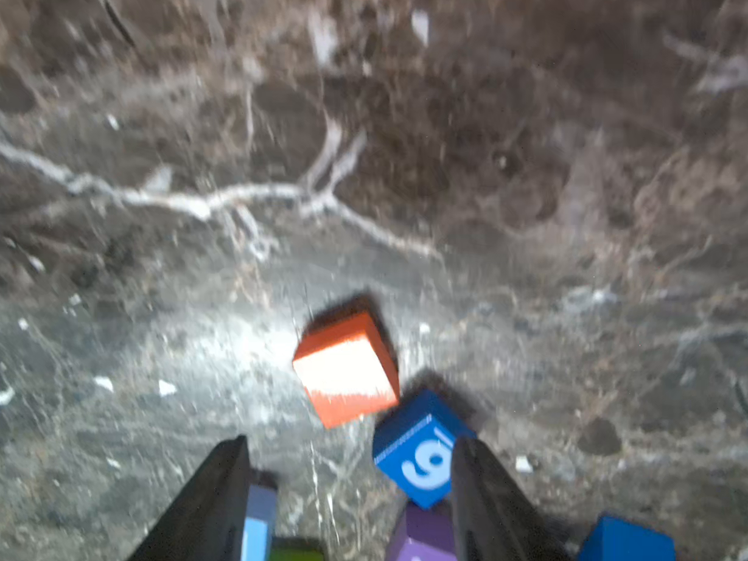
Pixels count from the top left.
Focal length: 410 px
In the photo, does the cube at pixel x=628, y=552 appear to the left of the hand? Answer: no
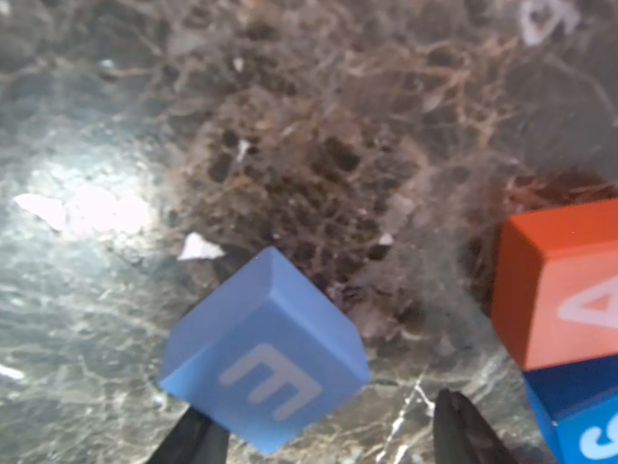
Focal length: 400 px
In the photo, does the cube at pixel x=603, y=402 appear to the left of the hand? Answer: no
